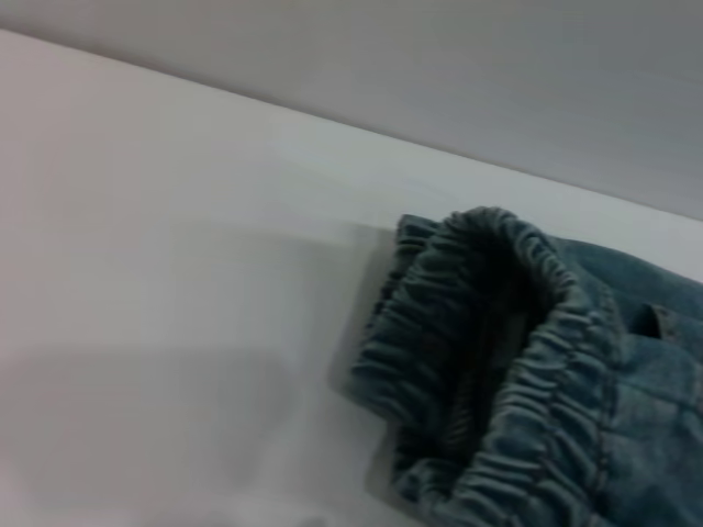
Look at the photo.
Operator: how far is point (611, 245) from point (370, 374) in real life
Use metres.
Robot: 0.19m
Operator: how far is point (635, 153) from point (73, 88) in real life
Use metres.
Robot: 0.29m
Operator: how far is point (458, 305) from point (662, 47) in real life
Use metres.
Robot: 0.15m
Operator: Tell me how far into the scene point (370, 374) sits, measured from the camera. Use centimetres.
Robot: 28cm
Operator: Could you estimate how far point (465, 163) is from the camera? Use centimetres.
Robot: 38cm
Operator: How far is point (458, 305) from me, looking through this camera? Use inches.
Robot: 11in
